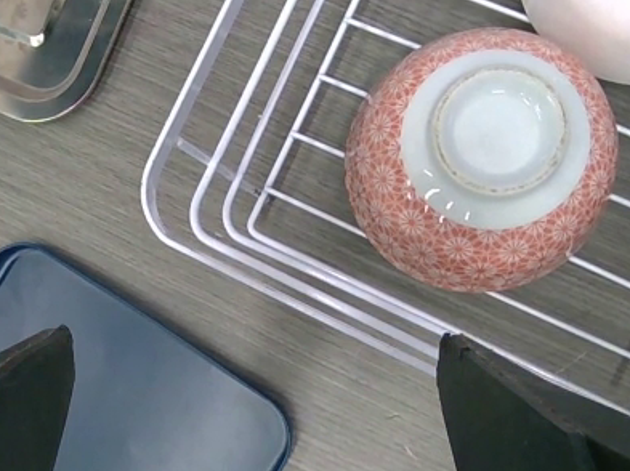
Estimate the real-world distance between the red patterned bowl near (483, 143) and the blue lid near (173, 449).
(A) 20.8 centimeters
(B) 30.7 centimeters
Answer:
A
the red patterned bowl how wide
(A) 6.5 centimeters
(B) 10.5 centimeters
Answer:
B
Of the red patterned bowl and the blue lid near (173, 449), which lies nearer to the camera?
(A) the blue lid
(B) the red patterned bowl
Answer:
B
